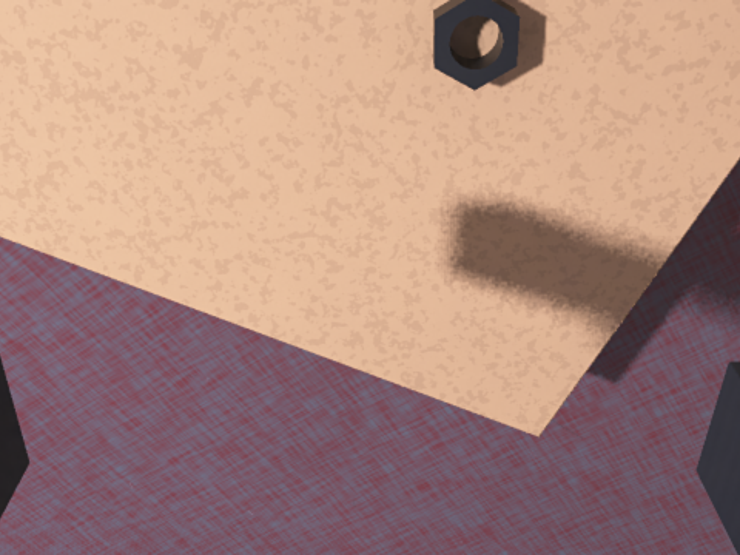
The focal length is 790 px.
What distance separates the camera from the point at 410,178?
20.9cm

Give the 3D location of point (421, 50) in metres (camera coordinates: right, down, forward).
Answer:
(0.013, -0.056, 0.192)

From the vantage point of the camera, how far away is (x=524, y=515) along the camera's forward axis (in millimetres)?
340

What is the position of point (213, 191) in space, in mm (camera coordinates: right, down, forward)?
(-42, -23, 213)

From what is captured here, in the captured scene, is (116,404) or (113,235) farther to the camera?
(116,404)

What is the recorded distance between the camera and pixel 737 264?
0.902 feet

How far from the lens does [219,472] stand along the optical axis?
33.4 centimetres

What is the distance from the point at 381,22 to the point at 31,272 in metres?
0.17

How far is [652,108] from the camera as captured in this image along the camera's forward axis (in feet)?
0.65

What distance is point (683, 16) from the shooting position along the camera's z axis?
18.6 centimetres

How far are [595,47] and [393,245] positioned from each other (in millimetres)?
73

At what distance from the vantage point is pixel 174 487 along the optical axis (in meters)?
0.34

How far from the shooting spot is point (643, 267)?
22.0cm

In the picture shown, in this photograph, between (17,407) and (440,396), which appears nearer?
(440,396)

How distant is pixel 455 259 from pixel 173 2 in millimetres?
99

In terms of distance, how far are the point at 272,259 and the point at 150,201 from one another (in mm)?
37

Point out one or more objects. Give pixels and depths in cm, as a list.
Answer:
- nut [486, 62]: 18.6 cm
- box [380, 167]: 20.8 cm

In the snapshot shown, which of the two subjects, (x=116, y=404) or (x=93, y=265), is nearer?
(x=93, y=265)
